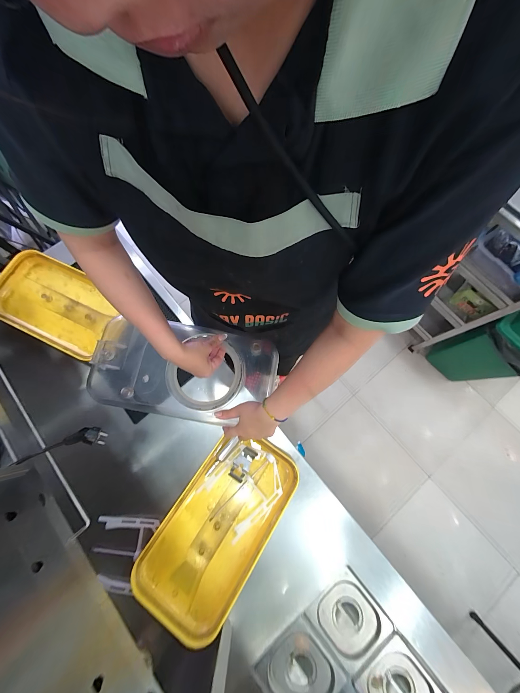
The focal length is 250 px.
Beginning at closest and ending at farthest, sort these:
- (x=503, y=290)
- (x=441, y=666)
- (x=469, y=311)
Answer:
(x=441, y=666) < (x=503, y=290) < (x=469, y=311)

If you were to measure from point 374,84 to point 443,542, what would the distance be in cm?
194.4

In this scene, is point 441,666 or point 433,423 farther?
point 433,423

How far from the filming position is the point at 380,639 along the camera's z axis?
0.618 meters

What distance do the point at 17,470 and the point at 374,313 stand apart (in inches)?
22.71

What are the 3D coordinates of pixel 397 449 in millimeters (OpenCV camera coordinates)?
(790, 592, 1425)

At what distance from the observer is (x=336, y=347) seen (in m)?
0.326

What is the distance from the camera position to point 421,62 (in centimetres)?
12.4

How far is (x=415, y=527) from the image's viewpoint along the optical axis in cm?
135.8

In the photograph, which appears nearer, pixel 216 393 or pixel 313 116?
pixel 313 116

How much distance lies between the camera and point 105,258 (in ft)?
1.133

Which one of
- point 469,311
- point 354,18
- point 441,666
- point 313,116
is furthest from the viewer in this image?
point 469,311

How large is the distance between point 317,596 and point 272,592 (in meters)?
0.119

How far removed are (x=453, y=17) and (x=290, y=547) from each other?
34.44 inches

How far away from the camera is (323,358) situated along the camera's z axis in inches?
13.55

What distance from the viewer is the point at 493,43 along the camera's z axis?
11.1 cm

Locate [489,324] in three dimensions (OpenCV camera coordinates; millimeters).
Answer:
(1022, -99, 1100)

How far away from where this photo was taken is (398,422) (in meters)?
1.545

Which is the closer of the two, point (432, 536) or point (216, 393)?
point (216, 393)

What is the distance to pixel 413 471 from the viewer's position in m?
1.408

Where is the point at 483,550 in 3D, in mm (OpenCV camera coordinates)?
(1173, 1069, 1295)

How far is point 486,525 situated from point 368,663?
3.903ft
